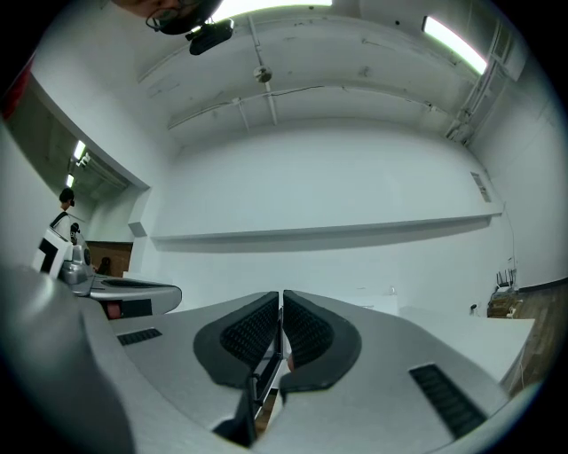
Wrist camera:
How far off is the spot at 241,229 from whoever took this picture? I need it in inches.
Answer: The camera is 43.0 inches from the spot at 241,229.
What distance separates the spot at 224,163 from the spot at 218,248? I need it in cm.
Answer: 99.4 centimeters or so.
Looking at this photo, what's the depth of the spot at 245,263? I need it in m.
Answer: That's 1.140 meters.
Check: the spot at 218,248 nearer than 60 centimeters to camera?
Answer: No
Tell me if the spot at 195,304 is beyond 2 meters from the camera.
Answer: No
